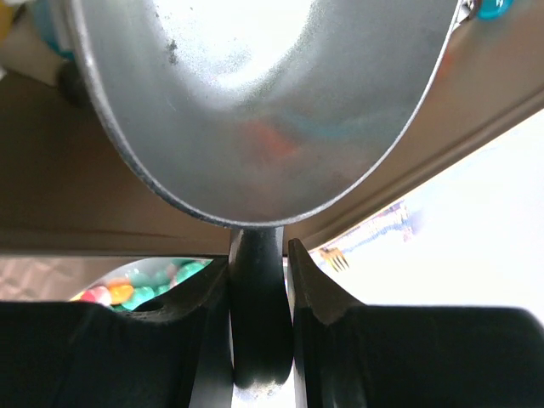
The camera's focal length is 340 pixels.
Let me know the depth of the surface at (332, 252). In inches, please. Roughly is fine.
About 19 in.
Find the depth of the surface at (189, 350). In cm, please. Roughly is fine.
About 6 cm.
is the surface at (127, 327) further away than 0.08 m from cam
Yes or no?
No.
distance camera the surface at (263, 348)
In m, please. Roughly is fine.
About 0.10 m.
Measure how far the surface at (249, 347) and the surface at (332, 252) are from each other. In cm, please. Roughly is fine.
About 40 cm.
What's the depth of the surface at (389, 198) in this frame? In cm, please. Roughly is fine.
About 13 cm.
